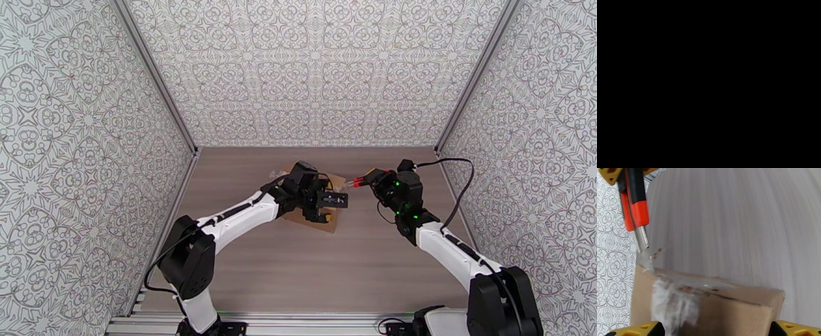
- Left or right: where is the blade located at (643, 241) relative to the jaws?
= left
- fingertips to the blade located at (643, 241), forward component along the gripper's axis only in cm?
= 4.5
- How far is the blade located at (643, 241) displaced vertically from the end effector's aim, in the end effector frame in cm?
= up: 5.1
